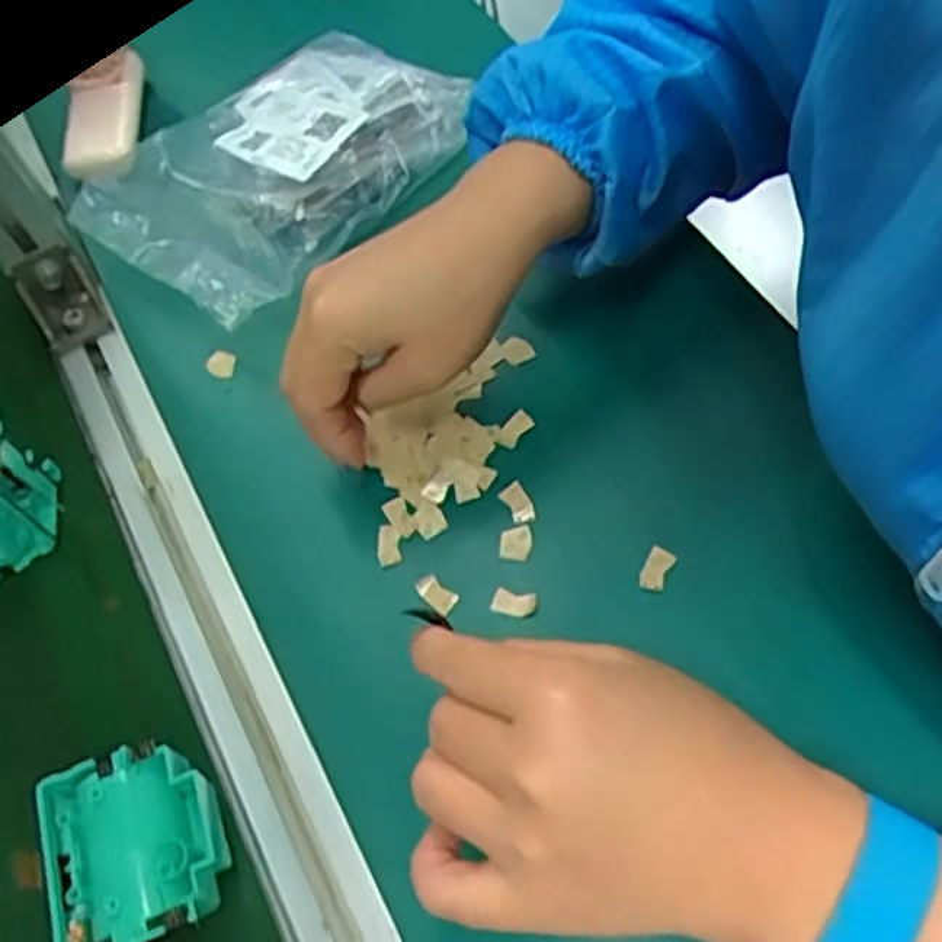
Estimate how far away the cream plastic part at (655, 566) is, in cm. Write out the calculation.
Edges: (666, 549), (645, 590)
True span ≈ 2.1 cm
Span in pixels = sqrt((666 - 645)^2 + (590 - 549)^2) = 46 px
Focal length ≈ 950 px
Depth = focal length * true span / span in pixels = 950 * 2.1 / 46 = 43.4 cm
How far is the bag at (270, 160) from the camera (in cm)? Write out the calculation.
Edges: (142, 273), (428, 68)
True span ≈ 19.1 cm
Span in pixels = sqrt((428 - 142)^2 + (273 - 68)^2) = 352 px
Depth = focal length * true span / span in pixels = 950 * 19.1 / 352 = 51.5 cm
